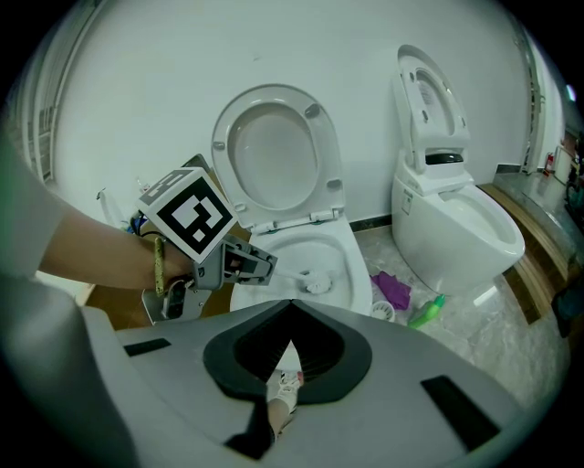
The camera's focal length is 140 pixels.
Input: Which of pixel (356, 308) and pixel (338, 177) is the camera farther from?
[A] pixel (338, 177) [B] pixel (356, 308)
Output: A
Input: Say the depth of the bowl @ (342, 251).
[A] 10.4 inches [B] 14.6 inches
Output: B
Input: How far do you reckon pixel (371, 174) is from the bowl @ (342, 251)?
[A] 13.1 inches [B] 55.7 inches [C] 34.4 inches [D] 21.2 inches
Output: D
Input: What distance separates pixel (371, 174) from the camera?
[A] 146.3 inches [B] 45.4 inches [C] 81.5 inches [D] 25.3 inches
Output: D
Input: How much more depth does pixel (185, 145) have than pixel (233, 297)?
[A] 4.2 inches [B] 7.7 inches [C] 2.4 inches
Output: B
Input: Tell me how far it is between pixel (185, 145) and pixel (233, 297).
[A] 56.7 inches [B] 29.9 inches
Output: B
